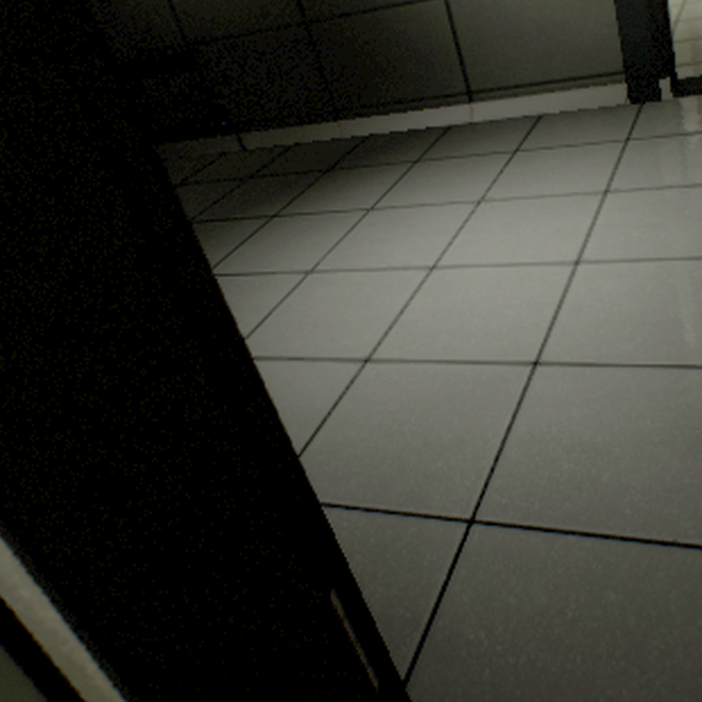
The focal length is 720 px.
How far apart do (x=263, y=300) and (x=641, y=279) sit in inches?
51.3

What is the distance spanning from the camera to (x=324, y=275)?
2636 mm

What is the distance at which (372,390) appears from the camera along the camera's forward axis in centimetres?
197

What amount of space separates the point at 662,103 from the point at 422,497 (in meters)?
2.39

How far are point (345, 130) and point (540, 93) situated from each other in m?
1.16

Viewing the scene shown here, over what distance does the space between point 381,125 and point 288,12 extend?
756mm

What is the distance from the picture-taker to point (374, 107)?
151 inches

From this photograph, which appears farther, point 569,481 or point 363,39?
point 363,39

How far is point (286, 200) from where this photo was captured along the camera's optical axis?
3.43m

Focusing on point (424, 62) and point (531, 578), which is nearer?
point (531, 578)

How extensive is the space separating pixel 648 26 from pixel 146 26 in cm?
285

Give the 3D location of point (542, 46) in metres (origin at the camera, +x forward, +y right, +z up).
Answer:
(3.20, 0.91, 1.46)

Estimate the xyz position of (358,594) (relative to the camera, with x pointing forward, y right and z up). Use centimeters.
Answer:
(102, 2, -31)

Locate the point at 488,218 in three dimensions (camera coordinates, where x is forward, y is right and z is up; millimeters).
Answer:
(2598, 511, 497)

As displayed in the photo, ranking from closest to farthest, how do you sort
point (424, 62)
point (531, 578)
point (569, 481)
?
1. point (531, 578)
2. point (569, 481)
3. point (424, 62)

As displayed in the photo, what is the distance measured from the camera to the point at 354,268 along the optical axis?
8.55ft

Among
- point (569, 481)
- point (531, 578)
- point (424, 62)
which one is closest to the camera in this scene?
point (531, 578)

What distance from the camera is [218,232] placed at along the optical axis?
334 cm

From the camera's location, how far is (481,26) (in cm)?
328

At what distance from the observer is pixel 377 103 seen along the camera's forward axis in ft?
12.5

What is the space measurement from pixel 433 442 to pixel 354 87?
2.68m

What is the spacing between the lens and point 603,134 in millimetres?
2926
